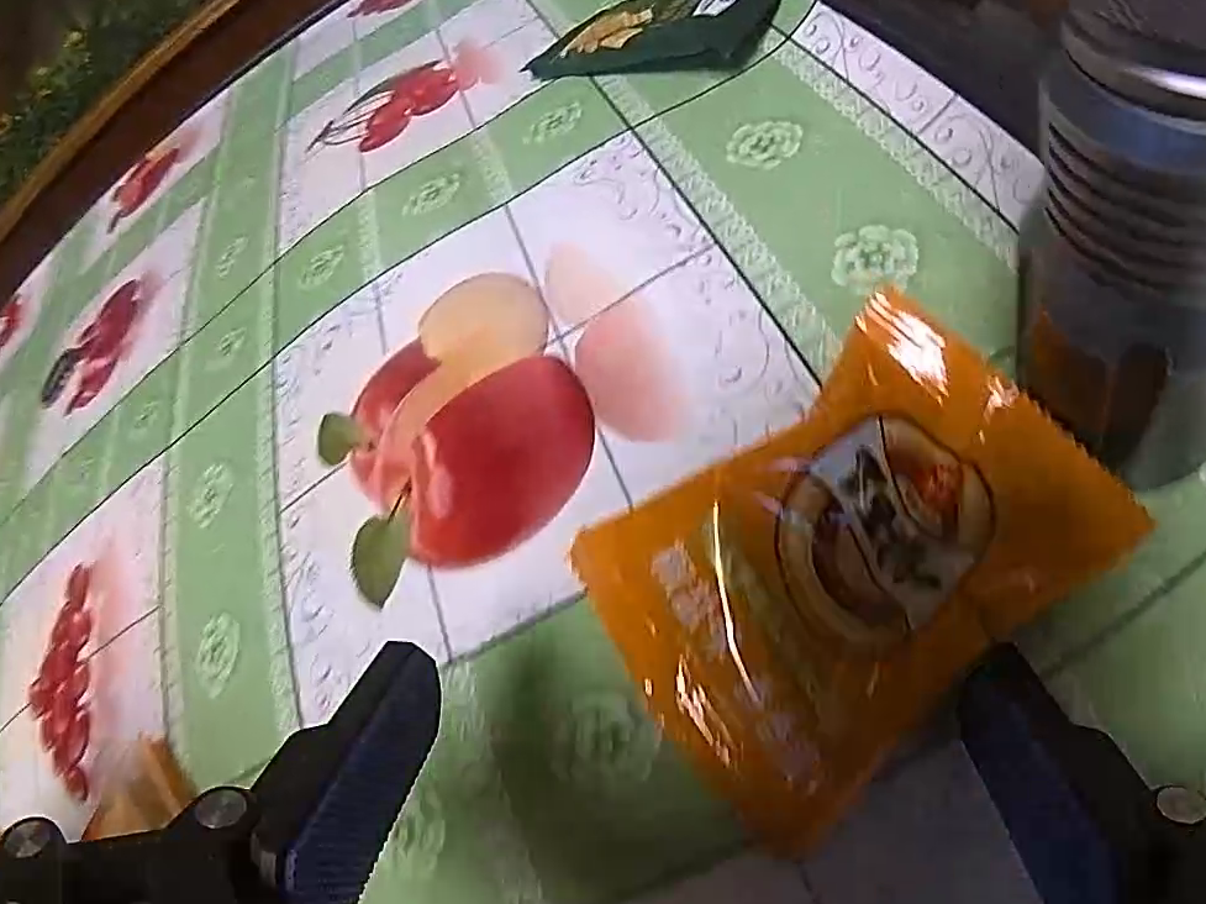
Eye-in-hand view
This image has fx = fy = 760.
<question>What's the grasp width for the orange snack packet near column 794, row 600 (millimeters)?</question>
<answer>about 49 millimeters</answer>
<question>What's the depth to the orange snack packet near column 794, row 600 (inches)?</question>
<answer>about 4.6 inches</answer>
